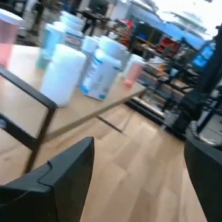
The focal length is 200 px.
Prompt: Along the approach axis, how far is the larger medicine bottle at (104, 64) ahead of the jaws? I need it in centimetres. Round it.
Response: about 18 cm

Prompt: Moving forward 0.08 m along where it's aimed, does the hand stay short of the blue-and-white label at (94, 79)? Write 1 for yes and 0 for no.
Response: 1

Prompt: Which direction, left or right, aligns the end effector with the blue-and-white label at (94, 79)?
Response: left

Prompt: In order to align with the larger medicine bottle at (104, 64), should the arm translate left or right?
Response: left

